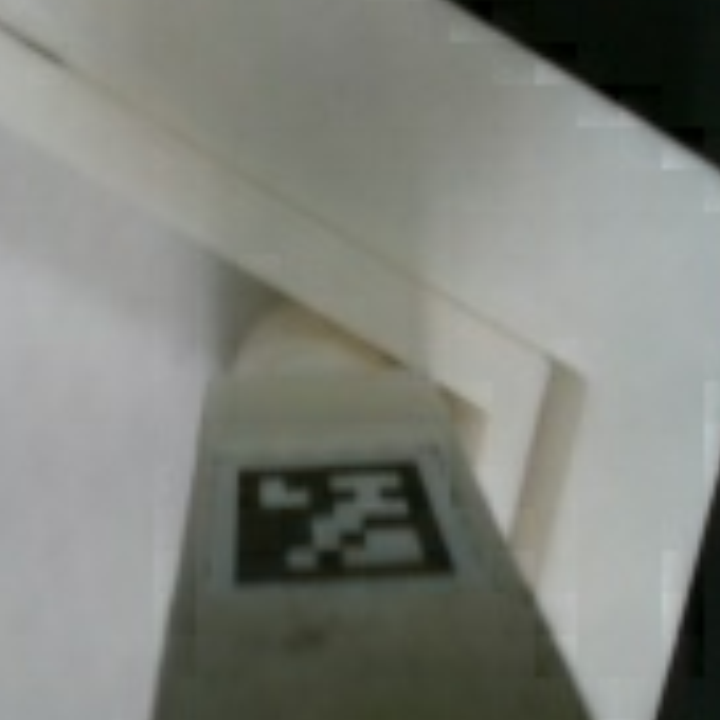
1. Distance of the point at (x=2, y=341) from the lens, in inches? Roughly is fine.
5 inches.
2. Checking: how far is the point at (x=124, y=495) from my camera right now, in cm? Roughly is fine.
14 centimetres.
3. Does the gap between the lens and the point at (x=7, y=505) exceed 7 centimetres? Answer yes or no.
Yes.
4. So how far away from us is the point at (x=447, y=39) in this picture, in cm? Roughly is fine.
11 centimetres.
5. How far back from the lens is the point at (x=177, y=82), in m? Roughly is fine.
0.11 metres.
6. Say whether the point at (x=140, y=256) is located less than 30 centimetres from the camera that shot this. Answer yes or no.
Yes.
